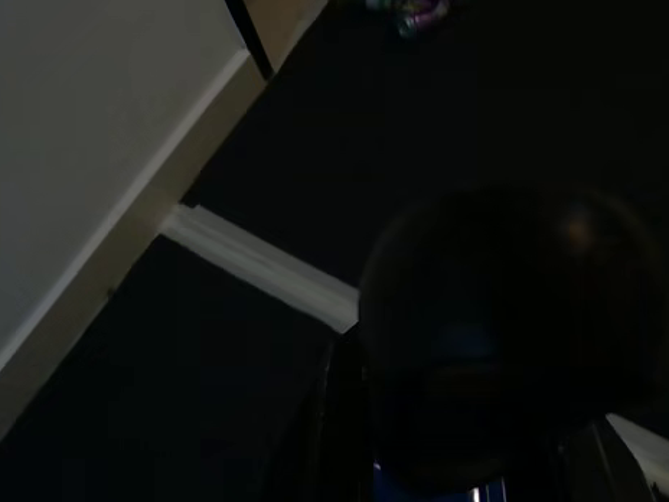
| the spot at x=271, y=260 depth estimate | 1100 millimeters |
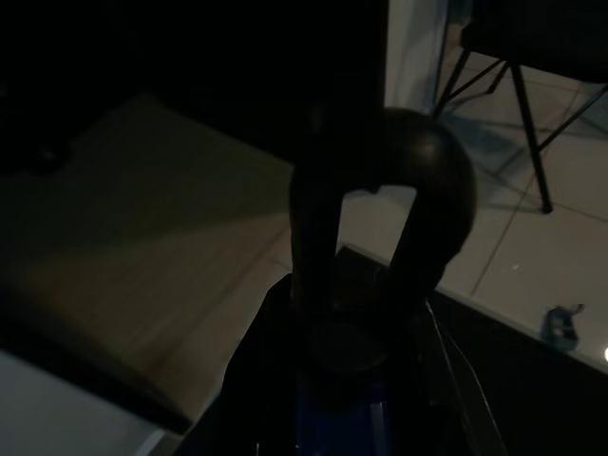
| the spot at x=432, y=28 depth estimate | 1102 millimeters |
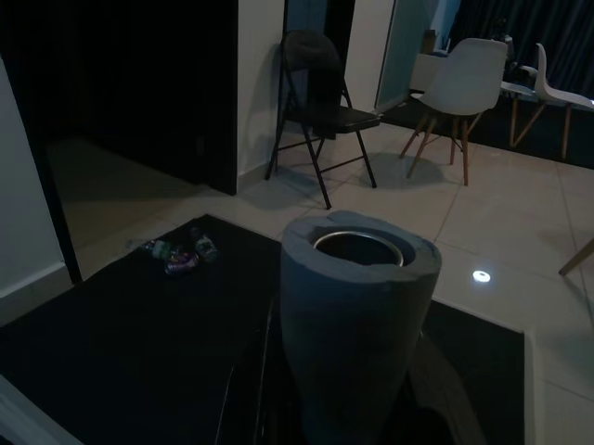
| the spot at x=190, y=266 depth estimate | 1399 millimeters |
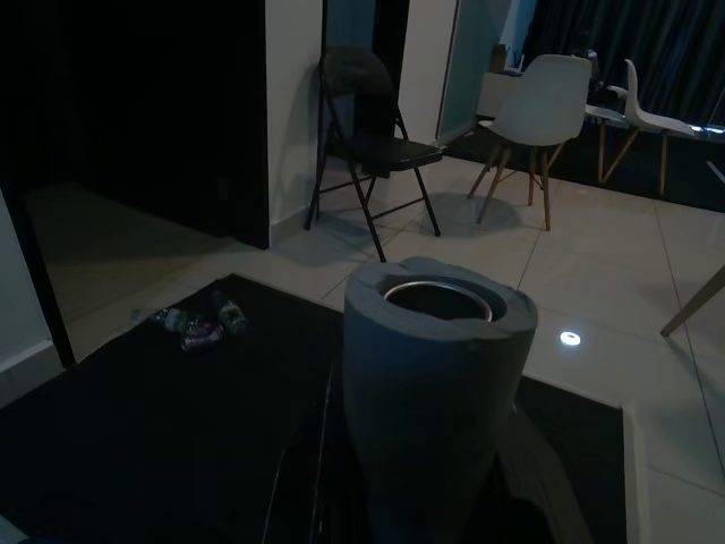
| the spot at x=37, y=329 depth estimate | 1171 millimeters |
